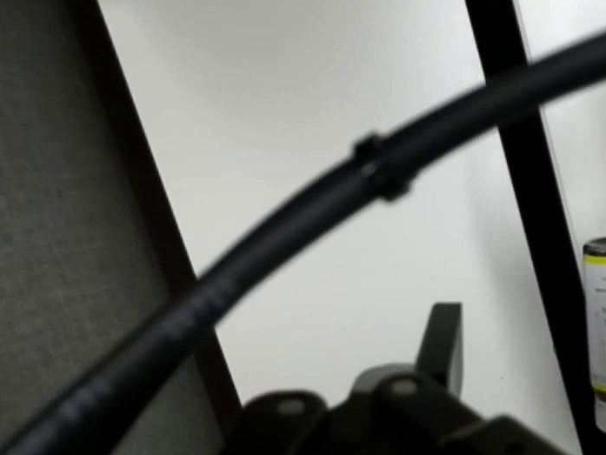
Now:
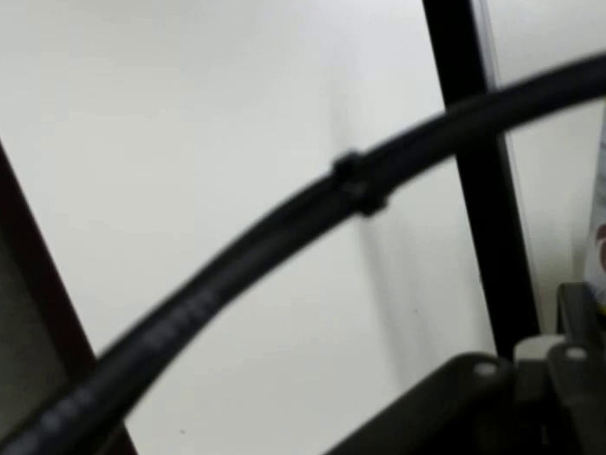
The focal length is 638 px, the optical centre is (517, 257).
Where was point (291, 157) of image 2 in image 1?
[404, 257]
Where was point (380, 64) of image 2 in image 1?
[470, 183]
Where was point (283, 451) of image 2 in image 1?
out of view
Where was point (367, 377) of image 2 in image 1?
hidden
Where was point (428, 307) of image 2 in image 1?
[516, 375]
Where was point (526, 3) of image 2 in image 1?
[582, 129]
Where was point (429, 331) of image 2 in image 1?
[518, 396]
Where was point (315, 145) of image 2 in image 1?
[422, 248]
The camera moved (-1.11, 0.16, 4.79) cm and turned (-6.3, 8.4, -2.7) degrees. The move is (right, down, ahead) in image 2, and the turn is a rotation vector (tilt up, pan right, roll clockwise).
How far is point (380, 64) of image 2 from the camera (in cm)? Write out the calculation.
Match in image 1: (470, 183)
Lens distortion: small
Corrected for the turn = (470, 183) rotated by (6.3, -8.4, 2.7) degrees = (378, 104)
Disparity in y = 104 - 64 = 40 px
Pixels from centre = 104 - 257 = -153 px
Depth = (focal length * move down - pixels from centre * move ahead) / disparity = (638 * 0.16 - (-153) * 4.79) / 40 = (102.08 - (-732.87)) / 40 = 834.95 / 40 = 20.9 cm
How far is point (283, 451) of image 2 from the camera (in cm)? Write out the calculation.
Match in image 1: out of view, so can't triangulate
Estimated depth: about 26.4 cm
